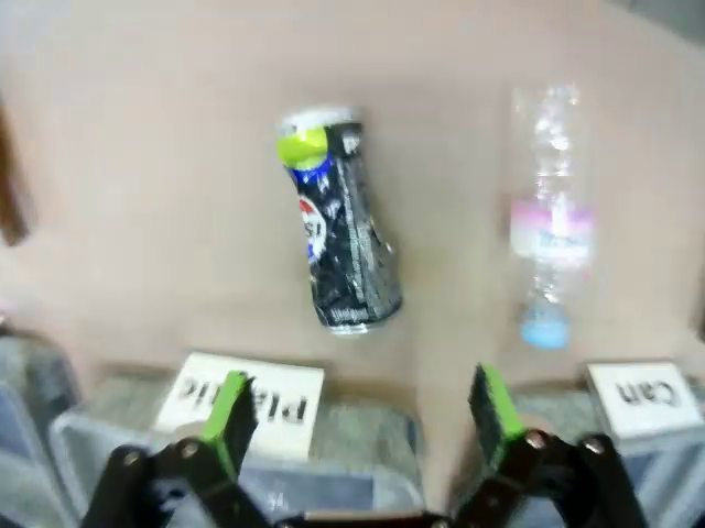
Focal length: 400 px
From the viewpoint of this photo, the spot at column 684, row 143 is 24 centimeters away.
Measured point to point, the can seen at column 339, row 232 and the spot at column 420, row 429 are 19 centimeters apart.
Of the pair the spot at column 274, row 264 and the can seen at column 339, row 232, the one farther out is the spot at column 274, row 264.
